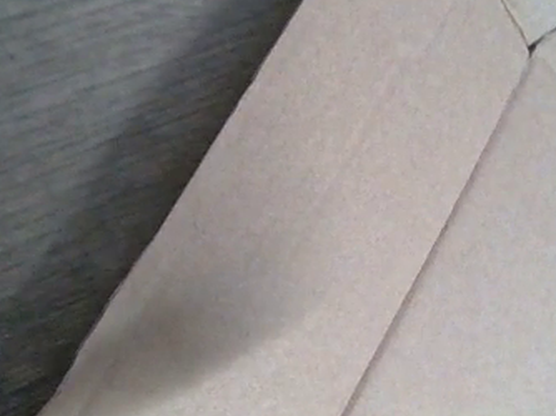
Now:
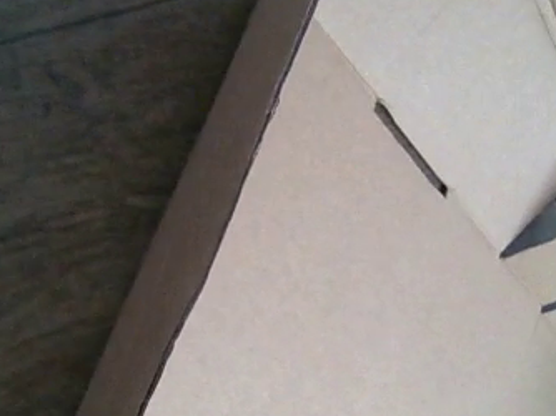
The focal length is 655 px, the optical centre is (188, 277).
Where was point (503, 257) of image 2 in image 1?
out of view
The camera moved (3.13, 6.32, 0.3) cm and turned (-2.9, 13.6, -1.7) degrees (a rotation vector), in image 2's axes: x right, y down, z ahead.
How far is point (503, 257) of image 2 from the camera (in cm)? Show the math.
Match in image 1: out of view, so can't triangulate
Depth by eye ≈ 29.7 cm
